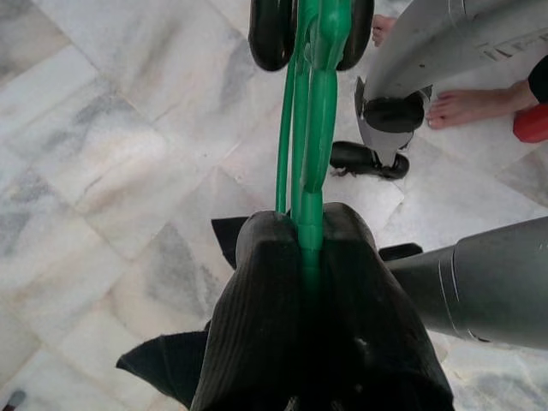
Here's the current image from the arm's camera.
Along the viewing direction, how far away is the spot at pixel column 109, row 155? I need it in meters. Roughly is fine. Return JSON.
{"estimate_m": 0.82}

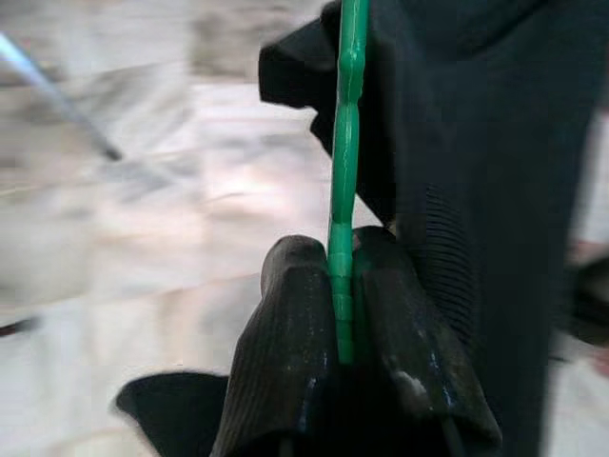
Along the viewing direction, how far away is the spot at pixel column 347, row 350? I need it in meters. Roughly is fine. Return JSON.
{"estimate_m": 0.07}

